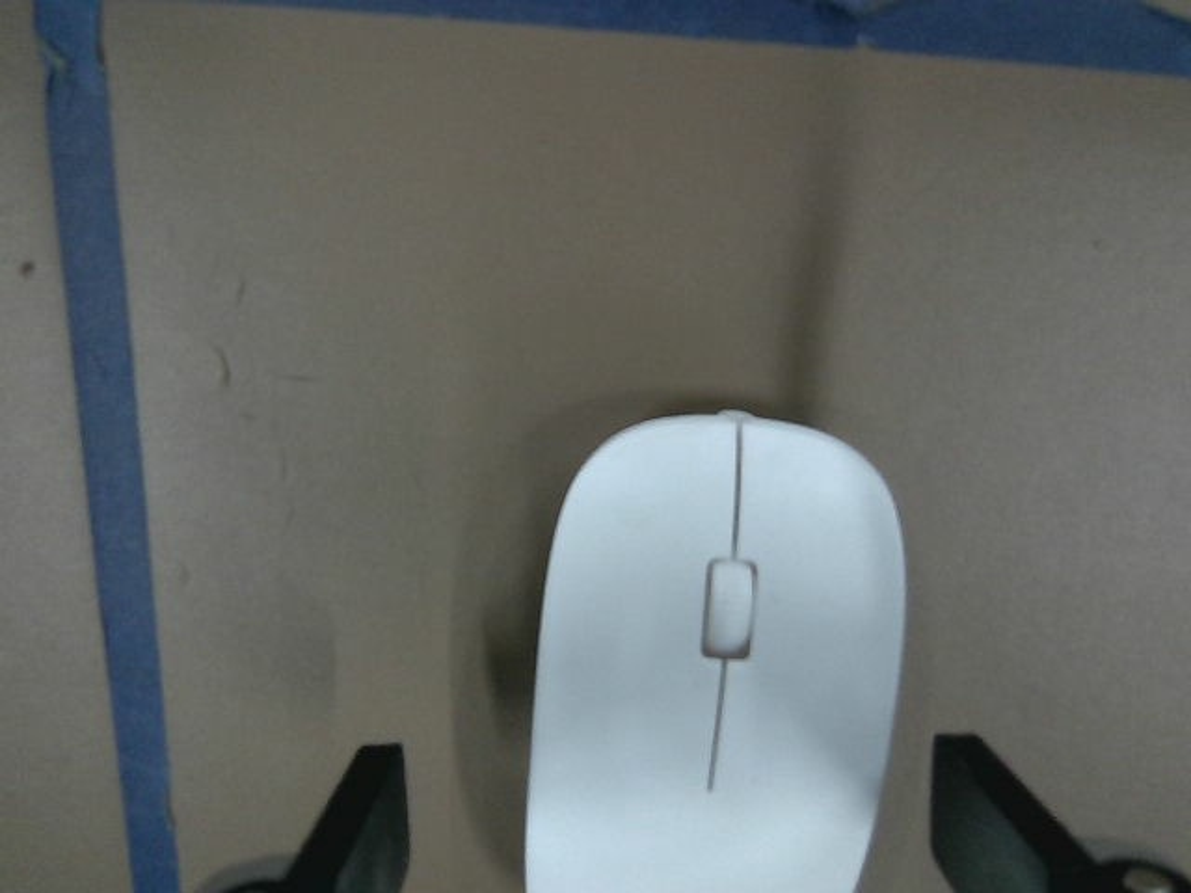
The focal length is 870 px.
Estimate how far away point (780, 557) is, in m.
0.145
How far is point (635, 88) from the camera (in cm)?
13.2
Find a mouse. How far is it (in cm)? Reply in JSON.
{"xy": [721, 633], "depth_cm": 14.8}
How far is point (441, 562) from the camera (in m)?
0.157
